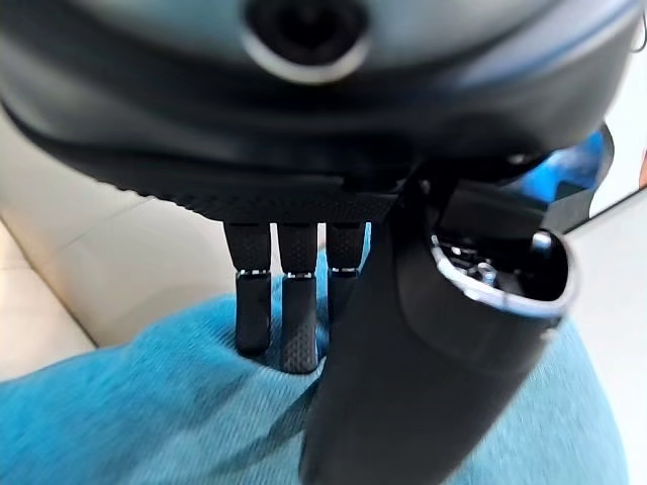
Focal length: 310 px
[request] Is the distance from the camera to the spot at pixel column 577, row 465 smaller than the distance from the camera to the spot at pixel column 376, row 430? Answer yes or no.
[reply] No
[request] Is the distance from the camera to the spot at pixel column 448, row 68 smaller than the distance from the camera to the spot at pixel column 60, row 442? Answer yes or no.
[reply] Yes
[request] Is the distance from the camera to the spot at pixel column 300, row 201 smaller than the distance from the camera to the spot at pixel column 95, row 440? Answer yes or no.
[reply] Yes
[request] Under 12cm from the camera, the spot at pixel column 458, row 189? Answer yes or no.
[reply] Yes
